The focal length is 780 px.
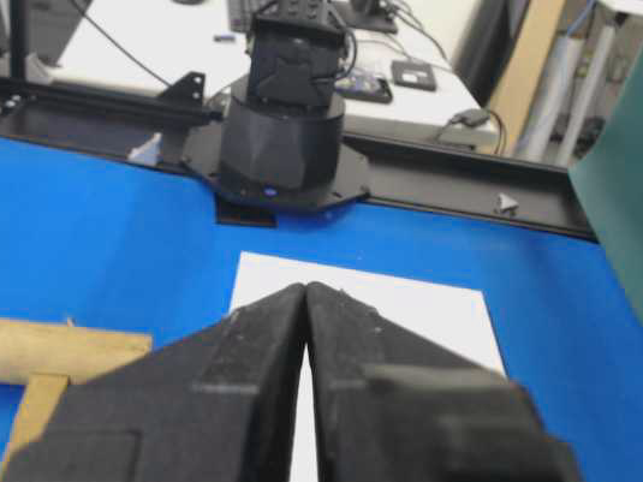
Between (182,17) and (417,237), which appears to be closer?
(417,237)

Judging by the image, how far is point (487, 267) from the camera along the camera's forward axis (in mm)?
727

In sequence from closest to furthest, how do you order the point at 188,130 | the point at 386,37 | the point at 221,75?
the point at 188,130 → the point at 221,75 → the point at 386,37

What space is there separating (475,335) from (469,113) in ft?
1.728

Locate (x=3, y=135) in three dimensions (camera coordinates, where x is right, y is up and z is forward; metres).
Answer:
(-0.321, 0.107, 0.788)

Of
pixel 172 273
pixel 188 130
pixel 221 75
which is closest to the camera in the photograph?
pixel 172 273

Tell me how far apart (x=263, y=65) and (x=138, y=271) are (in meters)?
0.202

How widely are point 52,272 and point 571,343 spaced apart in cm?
42.5

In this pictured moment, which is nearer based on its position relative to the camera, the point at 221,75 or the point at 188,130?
the point at 188,130

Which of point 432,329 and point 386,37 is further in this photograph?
point 386,37

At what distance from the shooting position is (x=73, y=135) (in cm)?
81.0

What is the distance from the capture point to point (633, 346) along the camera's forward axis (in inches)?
26.29

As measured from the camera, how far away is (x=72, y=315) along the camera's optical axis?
562mm

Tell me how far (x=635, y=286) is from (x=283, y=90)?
14.34 inches

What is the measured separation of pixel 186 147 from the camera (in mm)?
774

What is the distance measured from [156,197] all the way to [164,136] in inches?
5.42

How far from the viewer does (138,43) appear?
1.204 metres

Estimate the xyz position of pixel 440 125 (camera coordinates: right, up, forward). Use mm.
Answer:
(168, 162, 1107)

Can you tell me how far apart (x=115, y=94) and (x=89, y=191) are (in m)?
0.205

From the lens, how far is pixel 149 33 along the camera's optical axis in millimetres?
1259

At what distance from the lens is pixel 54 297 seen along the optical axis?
575mm

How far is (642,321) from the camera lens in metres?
0.689

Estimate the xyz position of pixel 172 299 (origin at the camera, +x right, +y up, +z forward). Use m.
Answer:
(-0.115, -0.045, 0.599)
